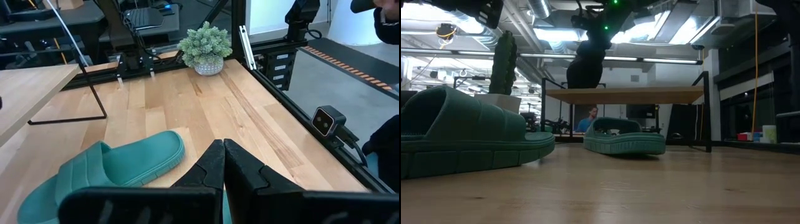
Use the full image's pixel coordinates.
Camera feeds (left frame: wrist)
The estimated distance from the teal slide seen at (118, 165) to the surface at (366, 37) is 3.7 meters.
The actual distance between the surface at (372, 85) and the surface at (329, 11) is close to 1.8 meters.
In this photo, of the surface at (115, 68) and the teal slide seen at (118, 165), the one closer to the camera is the teal slide seen at (118, 165).
Of the two, the surface at (372, 85) and the surface at (329, 11), the one nearest the camera is the surface at (372, 85).
